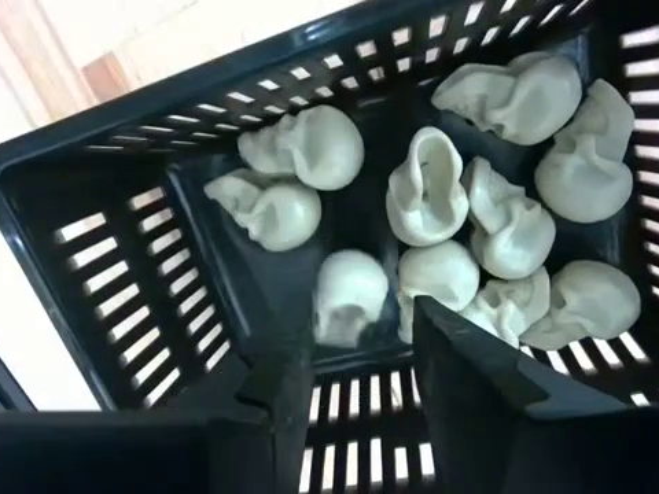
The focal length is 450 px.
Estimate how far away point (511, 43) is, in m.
0.110
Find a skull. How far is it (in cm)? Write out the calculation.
Pixel: (593, 297)
Edges: (551, 295), (620, 333)
Apparent span = sqrt((620 - 551)^2 + (333 - 295)^2) = 79 px
Physical span ≈ 2.1 cm
Distance from the camera = focal length * physical span / apparent span = 450 * 2.1 / 79 = 12.0 cm
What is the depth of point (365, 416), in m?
0.142
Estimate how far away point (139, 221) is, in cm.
12.8
